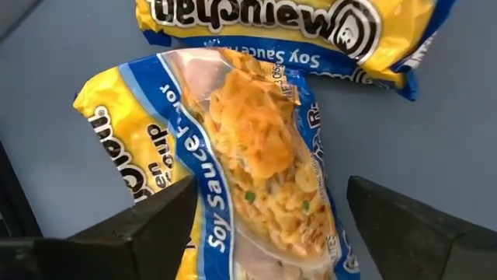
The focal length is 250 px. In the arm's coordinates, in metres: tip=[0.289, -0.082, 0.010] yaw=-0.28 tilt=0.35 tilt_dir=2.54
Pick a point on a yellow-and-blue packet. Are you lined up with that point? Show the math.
Yellow-and-blue packet: at (256, 162)
Spot straight below the gripper: (273, 186)
Gap right in the image ≈ -0.001 m
Gap up in the image ≈ 0.017 m
Image right, in the arm's axes = (cos(yaw), sin(yaw)) = (cos(-0.28), sin(-0.28)) = (0.961, -0.276)
Image up, in the arm's axes = (-sin(yaw), cos(yaw)) = (0.276, 0.961)
Move = gap right × image right + gap up × image up = -0.001 × (0.961, -0.276) + 0.017 × (0.276, 0.961) = (0.004, 0.017) m
Target = tip + move = (0.289, -0.082) + (0.004, 0.017) = (0.293, -0.065) m
Distance to move = √(0.004² + 0.017²) = 0.017 m
Lined up (within 0.02 m)? 0.017 < 0.02, so yes
